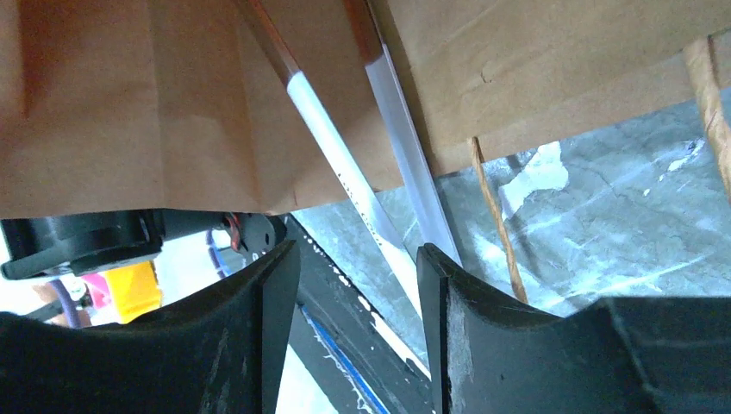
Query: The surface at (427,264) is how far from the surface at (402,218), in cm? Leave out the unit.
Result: 7.7
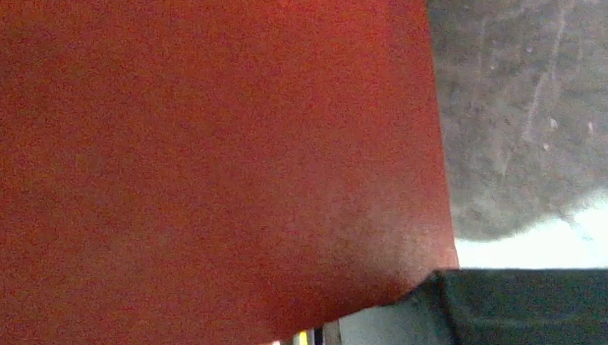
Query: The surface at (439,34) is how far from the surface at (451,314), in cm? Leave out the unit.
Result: 17.0
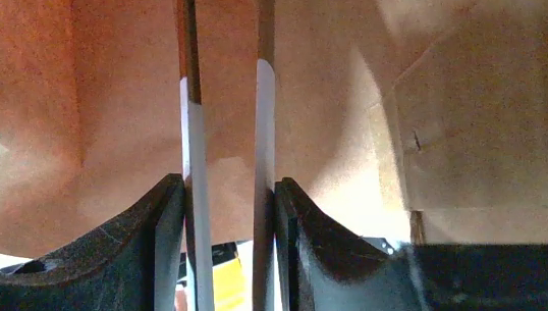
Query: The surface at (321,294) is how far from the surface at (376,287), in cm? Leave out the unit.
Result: 2.0
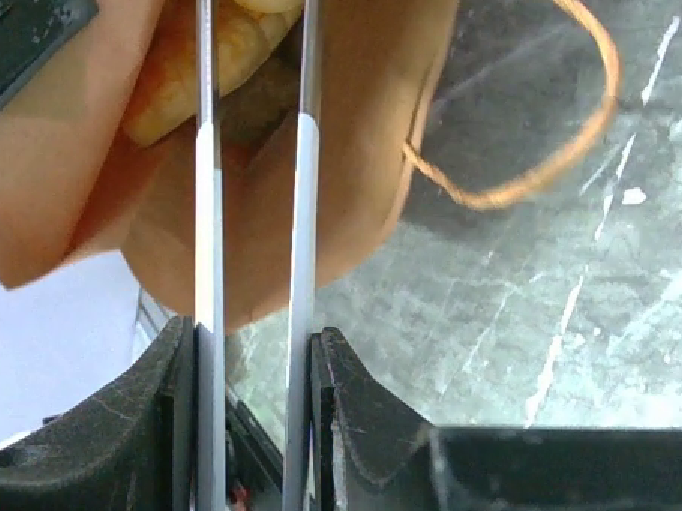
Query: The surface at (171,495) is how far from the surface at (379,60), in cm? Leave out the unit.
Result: 21.8
